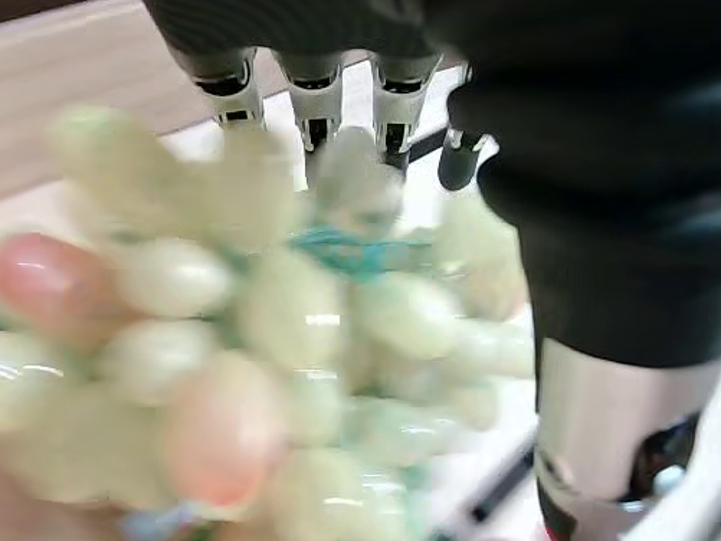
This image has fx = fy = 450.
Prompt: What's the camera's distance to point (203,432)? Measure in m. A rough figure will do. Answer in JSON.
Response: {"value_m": 0.09}

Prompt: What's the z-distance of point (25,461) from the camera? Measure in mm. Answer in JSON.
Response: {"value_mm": 107}

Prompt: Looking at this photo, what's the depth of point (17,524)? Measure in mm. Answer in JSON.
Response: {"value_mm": 109}

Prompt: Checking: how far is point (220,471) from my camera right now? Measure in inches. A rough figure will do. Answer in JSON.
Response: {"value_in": 4}

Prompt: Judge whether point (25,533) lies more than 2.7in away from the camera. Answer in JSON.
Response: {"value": true}

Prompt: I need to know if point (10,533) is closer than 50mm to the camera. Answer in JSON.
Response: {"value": false}

